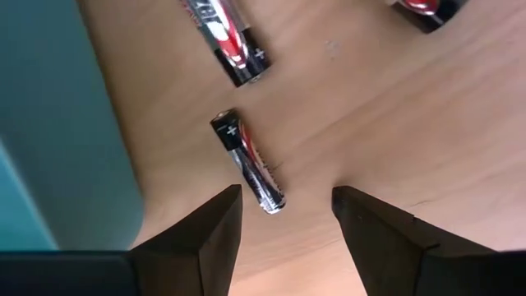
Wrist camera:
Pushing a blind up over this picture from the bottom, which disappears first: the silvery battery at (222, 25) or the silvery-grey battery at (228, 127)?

the silvery-grey battery

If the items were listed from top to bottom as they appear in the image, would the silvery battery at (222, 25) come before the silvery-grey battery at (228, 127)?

yes

